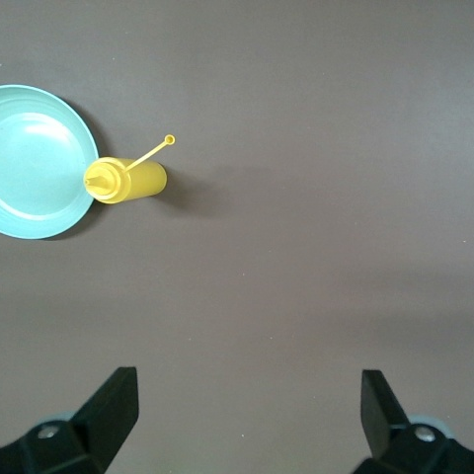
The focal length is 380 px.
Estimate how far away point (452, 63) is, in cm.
50.6
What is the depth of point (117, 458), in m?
0.604
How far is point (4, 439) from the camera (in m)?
0.594
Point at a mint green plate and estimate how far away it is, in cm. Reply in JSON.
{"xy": [29, 148], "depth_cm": 51.2}
